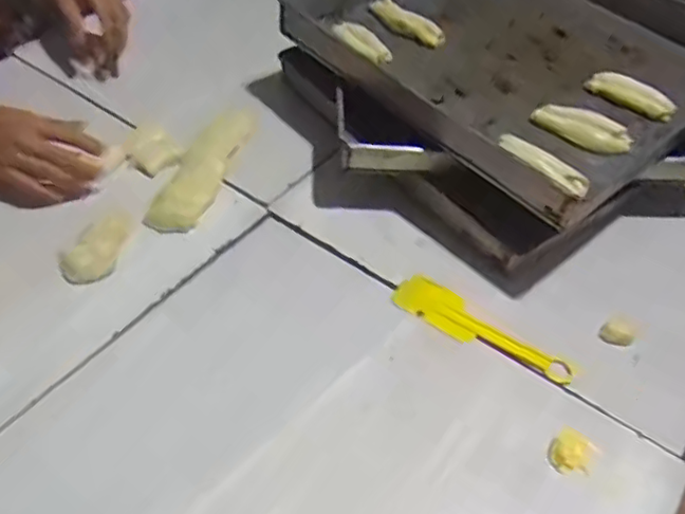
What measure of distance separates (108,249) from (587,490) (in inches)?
20.69

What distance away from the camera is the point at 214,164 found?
0.770 meters

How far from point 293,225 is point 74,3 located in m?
0.458

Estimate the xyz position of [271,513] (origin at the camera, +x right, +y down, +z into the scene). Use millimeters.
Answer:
(-63, 225, 550)

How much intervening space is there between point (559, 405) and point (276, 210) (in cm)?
37.8

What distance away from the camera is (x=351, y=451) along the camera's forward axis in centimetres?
55.5

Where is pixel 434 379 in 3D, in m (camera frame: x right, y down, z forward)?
(0.086, 0.113, 0.582)

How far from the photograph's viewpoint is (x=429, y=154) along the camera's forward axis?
685 millimetres

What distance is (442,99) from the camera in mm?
754

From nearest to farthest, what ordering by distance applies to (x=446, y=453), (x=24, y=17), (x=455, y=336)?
1. (x=446, y=453)
2. (x=455, y=336)
3. (x=24, y=17)

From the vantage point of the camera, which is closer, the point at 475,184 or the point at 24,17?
the point at 475,184

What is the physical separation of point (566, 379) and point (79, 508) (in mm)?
459

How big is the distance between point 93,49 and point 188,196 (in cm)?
30.1

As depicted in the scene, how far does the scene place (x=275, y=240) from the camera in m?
0.725

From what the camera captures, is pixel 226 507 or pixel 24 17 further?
pixel 24 17

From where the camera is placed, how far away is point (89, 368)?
613 millimetres

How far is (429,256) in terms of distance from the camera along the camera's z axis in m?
0.705

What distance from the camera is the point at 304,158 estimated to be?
79.9 cm

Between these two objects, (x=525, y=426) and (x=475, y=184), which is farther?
(x=475, y=184)

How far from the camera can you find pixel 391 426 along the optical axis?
553mm

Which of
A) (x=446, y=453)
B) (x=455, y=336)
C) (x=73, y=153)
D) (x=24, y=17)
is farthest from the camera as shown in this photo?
(x=24, y=17)

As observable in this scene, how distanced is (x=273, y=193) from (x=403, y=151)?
0.175 metres

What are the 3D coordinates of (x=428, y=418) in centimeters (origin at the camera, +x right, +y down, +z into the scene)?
(7.6, 14.3, 55.5)
